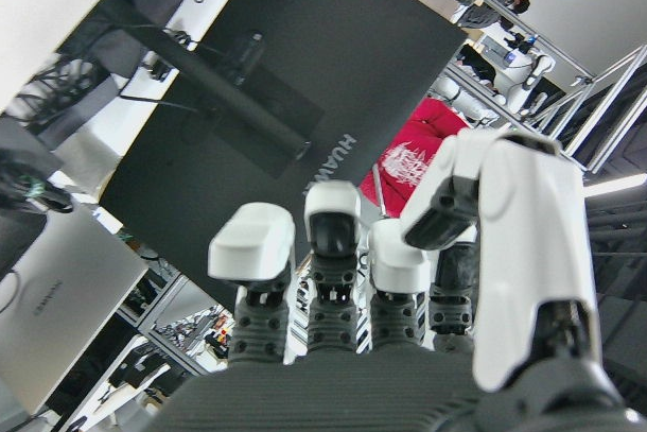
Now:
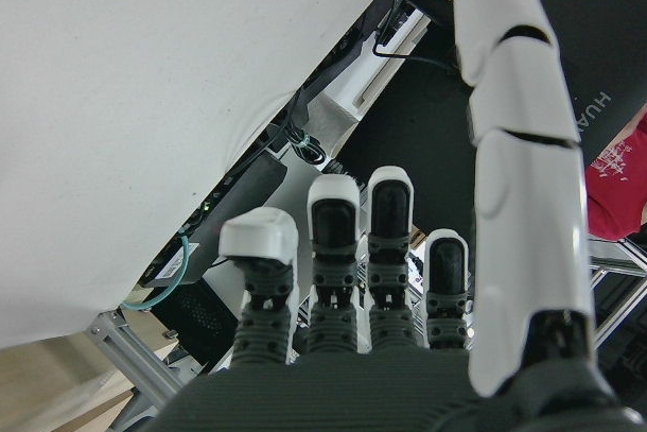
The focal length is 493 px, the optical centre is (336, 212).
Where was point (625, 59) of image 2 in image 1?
[365, 103]
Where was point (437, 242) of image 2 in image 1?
moved
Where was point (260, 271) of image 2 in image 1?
moved
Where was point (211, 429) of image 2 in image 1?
on the gripper
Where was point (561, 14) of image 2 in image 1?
[306, 57]
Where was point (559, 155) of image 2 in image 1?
moved
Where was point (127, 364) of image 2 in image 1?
out of view
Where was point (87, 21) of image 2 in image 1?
out of view
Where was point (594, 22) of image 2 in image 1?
[336, 66]
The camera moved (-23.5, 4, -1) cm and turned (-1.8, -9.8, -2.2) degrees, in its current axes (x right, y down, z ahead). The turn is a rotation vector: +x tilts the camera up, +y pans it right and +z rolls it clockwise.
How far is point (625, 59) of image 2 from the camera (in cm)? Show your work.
Same point in image 1: (365, 103)
Lens distortion: small
With the camera's turn undone = (365, 103) rotated by (1.8, 9.8, 2.2) degrees = (457, 86)
Parallax in x = 457 - 625 = -168 px
Pixels from centre = 457 - 336 = 121 px
Depth = (focal length · move right - pixels from centre · move ahead) / parallax = (493 · (-23.5) - 121 · (-1)) / (-168) = (-11585.5 - (-121)) / (-168) = -11464.5 / (-168) = 68.2 cm
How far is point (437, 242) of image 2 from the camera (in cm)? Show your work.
Same point in image 1: it moved, so can't triangulate
Depth ≈ 19.1 cm
